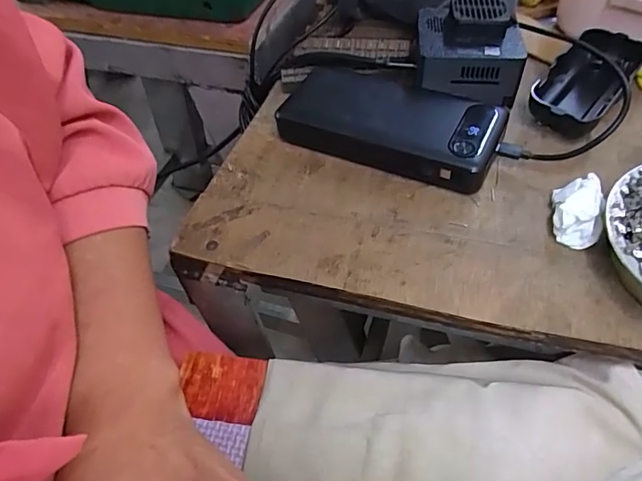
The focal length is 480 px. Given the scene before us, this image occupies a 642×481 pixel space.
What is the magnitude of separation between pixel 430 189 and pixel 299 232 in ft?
0.30

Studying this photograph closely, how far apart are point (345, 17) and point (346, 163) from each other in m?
0.17

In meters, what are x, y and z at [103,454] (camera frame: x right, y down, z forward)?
(-0.087, 0.087, 0.202)

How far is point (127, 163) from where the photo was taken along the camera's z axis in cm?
29.2

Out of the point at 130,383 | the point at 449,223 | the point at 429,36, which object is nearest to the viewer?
the point at 130,383

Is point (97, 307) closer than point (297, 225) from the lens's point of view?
Yes

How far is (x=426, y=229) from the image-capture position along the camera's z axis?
29.9 centimetres

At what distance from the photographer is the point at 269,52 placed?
56.9 cm

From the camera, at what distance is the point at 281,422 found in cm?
26.1

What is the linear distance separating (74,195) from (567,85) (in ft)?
1.14

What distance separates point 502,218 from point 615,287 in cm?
7.6

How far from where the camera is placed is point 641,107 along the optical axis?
13.72 inches

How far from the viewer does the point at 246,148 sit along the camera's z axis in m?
0.37

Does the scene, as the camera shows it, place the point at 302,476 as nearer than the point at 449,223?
Yes

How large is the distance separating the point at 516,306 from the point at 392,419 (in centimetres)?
9.1

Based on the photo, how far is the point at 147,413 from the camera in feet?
0.73

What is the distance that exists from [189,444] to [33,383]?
0.07m

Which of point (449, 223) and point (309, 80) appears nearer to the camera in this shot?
point (449, 223)

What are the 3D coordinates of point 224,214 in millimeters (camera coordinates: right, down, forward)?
(-63, -17, 327)

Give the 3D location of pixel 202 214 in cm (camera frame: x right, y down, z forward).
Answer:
(-7.8, -1.7, 32.8)

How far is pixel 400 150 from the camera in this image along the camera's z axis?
1.035 feet

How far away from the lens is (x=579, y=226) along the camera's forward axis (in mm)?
271

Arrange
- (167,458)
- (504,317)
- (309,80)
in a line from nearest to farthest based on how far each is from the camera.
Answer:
(167,458)
(504,317)
(309,80)
